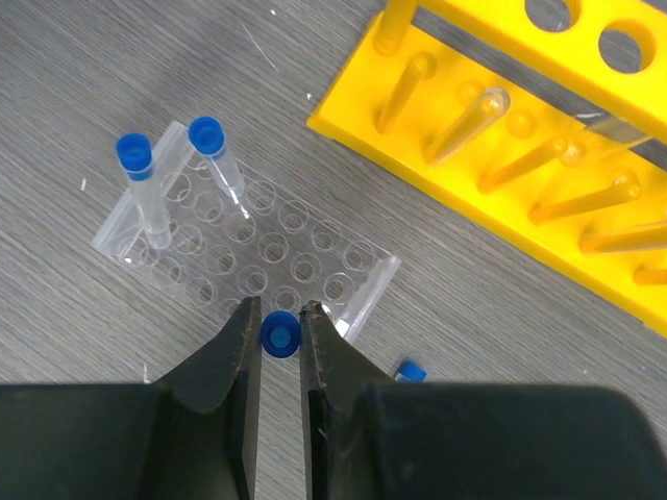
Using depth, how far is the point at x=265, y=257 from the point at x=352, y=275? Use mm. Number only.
49
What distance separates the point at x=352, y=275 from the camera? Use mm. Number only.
252
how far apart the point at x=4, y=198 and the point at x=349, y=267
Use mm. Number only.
199
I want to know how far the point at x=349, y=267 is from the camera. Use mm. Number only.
253
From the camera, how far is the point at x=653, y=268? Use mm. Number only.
257
